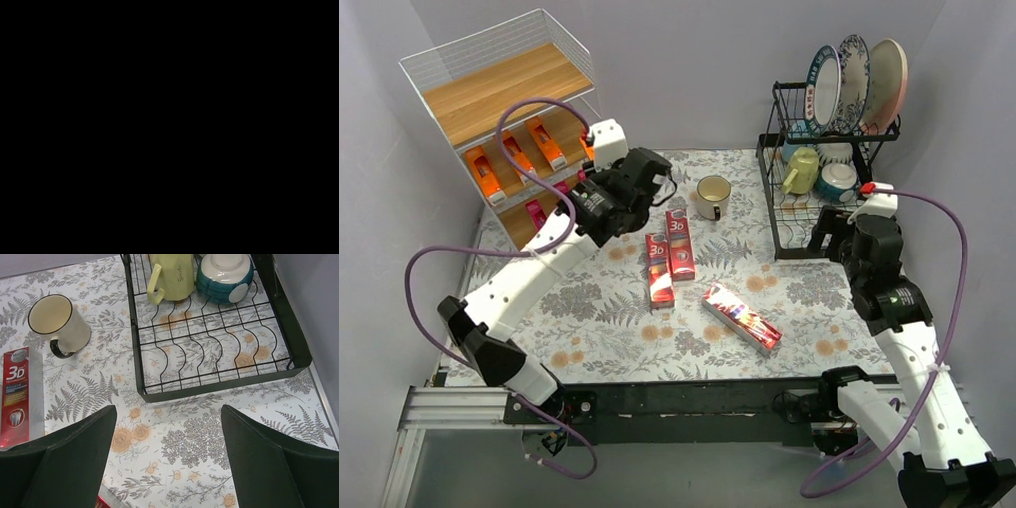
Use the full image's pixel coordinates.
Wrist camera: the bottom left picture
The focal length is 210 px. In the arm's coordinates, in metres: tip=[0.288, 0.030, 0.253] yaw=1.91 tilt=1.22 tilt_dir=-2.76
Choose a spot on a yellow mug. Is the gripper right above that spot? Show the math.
Yellow mug: pixel (169, 277)
Going straight down, the gripper lands at: (184, 439)
Offset right in the image: about -0.018 m
Offset up in the image: about 0.283 m
Image right, in the arm's axes = (cos(yaw), sin(yaw)) = (cos(1.91), sin(1.91)) = (-0.333, 0.943)
Image up, in the arm's axes = (-sin(yaw), cos(yaw)) = (-0.943, -0.333)
Move = offset right * image right + offset up * image up = -0.018 * (-0.333, 0.943) + 0.283 * (-0.943, -0.333) = (-0.261, -0.111) m
Target = tip + move = (0.288, 0.030) + (-0.261, -0.111) = (0.027, -0.081) m
Length of the move = sqrt((-0.261)^2 + (-0.111)^2) = 0.284 m
Lined up (within 0.02 m)? 0.284 >= 0.02, so no
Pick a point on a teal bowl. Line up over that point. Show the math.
Teal bowl: pixel (225, 276)
Going straight down, the gripper lands at: (184, 439)
Offset right in the image: about 0.085 m
Offset up in the image: about 0.284 m
Image right, in the arm's axes = (cos(yaw), sin(yaw)) = (cos(1.91), sin(1.91)) = (-0.333, 0.943)
Image up, in the arm's axes = (-sin(yaw), cos(yaw)) = (-0.943, -0.333)
Move = offset right * image right + offset up * image up = 0.085 * (-0.333, 0.943) + 0.284 * (-0.943, -0.333) = (-0.296, -0.014) m
Target = tip + move = (0.288, 0.030) + (-0.296, -0.014) = (-0.008, 0.016) m
Length of the move = sqrt((-0.296)^2 + (-0.014)^2) = 0.296 m
Already lined up (within 0.02 m)? 0.296 >= 0.02, so no
